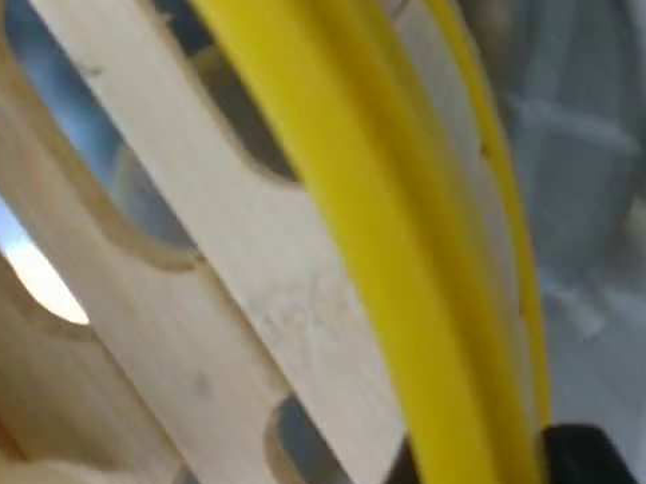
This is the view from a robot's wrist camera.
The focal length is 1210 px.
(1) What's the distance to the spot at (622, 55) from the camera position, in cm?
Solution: Its depth is about 26.4 centimetres.
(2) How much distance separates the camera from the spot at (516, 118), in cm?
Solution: 27.2 centimetres, roughly.
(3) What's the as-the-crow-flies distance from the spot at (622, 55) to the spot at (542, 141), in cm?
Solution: About 2.6 centimetres apart.
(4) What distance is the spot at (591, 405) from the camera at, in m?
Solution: The depth is 0.274 metres.
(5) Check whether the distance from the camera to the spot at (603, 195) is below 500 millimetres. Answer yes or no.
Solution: yes
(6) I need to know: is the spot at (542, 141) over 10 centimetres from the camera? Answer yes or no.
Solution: yes
